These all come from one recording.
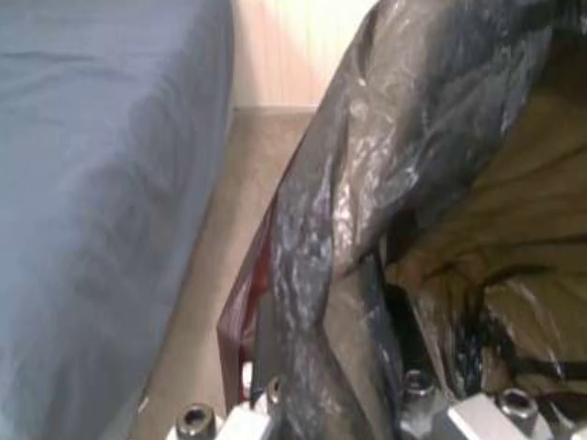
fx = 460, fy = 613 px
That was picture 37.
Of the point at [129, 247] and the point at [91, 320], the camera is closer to the point at [91, 320].
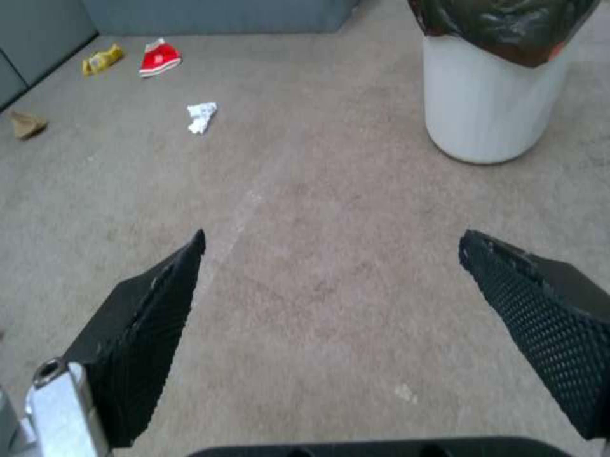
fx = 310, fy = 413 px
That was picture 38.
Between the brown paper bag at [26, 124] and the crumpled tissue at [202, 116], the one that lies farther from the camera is the brown paper bag.
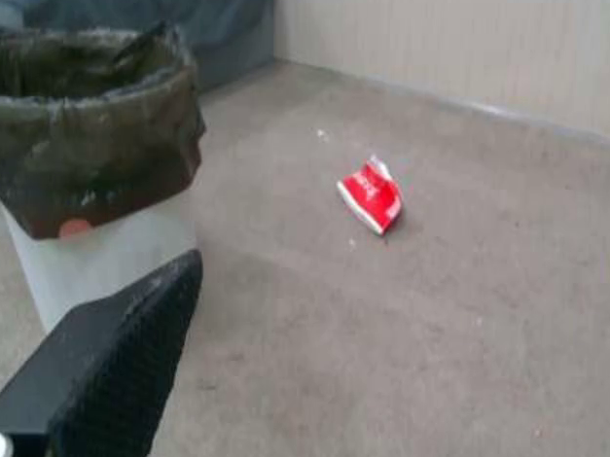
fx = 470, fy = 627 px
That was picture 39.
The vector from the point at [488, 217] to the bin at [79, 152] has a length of 29.7 in.
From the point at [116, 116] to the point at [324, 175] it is 24.4 in.
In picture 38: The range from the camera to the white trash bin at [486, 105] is 18.4 in.
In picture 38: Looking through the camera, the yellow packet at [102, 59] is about 54.8 in away.
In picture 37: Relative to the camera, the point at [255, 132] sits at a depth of 45.0 in.
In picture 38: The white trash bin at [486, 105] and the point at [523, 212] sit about 5.5 in from each other.
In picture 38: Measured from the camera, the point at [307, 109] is 31.7 in away.
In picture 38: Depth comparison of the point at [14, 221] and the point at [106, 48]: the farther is the point at [106, 48].
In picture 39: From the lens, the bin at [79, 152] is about 20.4 in away.
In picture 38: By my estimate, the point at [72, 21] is 61.4 in from the camera.
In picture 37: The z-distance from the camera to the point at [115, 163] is 20.7 in.
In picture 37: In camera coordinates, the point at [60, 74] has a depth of 25.7 in.
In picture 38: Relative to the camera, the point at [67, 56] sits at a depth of 61.6 in.
